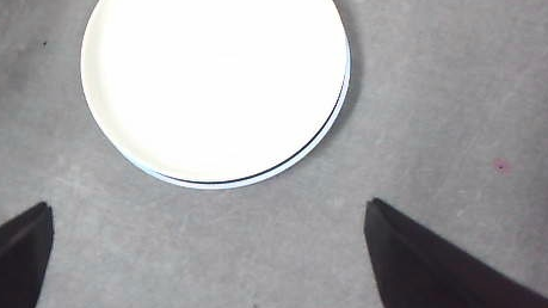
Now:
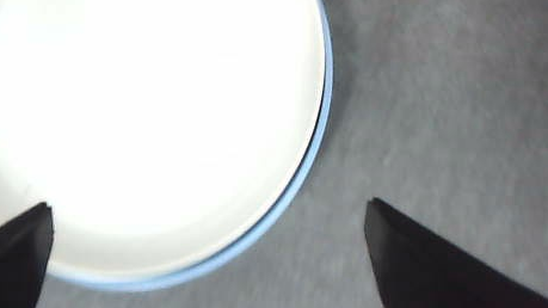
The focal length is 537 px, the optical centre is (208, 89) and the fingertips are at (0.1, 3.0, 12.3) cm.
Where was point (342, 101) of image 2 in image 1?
[351, 104]
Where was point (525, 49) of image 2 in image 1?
[470, 86]
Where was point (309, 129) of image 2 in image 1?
[327, 114]
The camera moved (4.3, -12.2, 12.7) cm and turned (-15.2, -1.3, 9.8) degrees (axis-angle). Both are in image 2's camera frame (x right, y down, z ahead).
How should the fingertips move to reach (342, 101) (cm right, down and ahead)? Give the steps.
Match in image 1: (351, 104)
Lens distortion: small
With the camera's turn undone = (351, 104) rotated by (15.2, 1.3, -9.8) degrees = (357, -68)
Shift in y = -68 − 101 = -169 px
Pixels from centre = -68 − 89 = -157 px
Depth = (focal length × move down − pixels from centre × move ahead) ÷ shift = (537 × (-12.2) − (-157) × 12.7) ÷ (-169) = (-6551.4 − (-1993.9)) ÷ (-169) = -4557.5 ÷ (-169) = 27.0 cm
Right of the camera = (x − centre x) × depth ÷ focal length = (342 − 208) × 27.0 ÷ 537 = 6.7 cm
Down from the camera = (y − centre y) × depth ÷ focal length = (101 − 89) × 27.0 ÷ 537 = 0.6 cm
From the fingertips = (right, down, depth) − fingertips = (6.7, 0.6, 27.0) − (0.1, 3.0, 12.3) = (6.6, -2.4, 14.7) cm
If I closed now, would that point be between the fingertips? no
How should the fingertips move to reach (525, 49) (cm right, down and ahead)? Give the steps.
Match in image 1: (470, 86)
Lens distortion: small
With the camera's turn undone = (470, 86) rotated by (15.2, 1.3, -9.8) degrees = (482, -110)
Shift in y = -110 − 49 = -159 px
Pixels from centre = -110 − 89 = -199 px
Depth = (focal length × move down − pixels from centre × move ahead) ÷ shift = (537 × (-12.2) − (-199) × 12.7) ÷ (-159) = (-6551.4 − (-2527.3)) ÷ (-159) = -4024.1 ÷ (-159) = 25.3 cm
Right of the camera = (x − centre x) × depth ÷ focal length = (525 − 208) × 25.3 ÷ 537 = 14.9 cm
Down from the camera = (y − centre y) × depth ÷ focal length = (49 − 89) × 25.3 ÷ 537 = -1.9 cm
From the fingertips = (right, down, depth) − fingertips = (14.9, -1.9, 25.3) − (0.1, 3.0, 12.3) = (14.8, -4.9, 13.0) cm
If I closed now, would that point be between the fingertips? no
